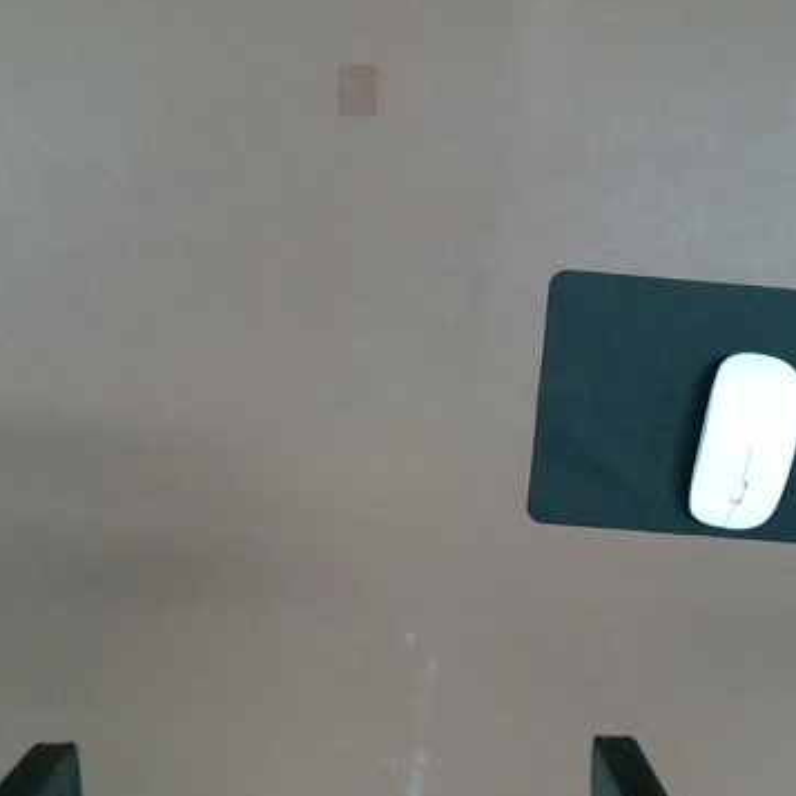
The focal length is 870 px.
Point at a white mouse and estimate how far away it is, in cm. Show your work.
Location: (756, 395)
Edges: (729, 530), (767, 358)
Size in the image = sqrt((767 - 729)^2 + (530 - 358)^2) = 176 px
Physical size ≈ 11.3 cm
Distance from the camera = focal length * physical size / size in the image = 870 * 11.3 / 176 = 55.9 cm
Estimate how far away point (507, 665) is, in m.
0.586
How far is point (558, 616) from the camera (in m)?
0.580
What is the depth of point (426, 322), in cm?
54.8
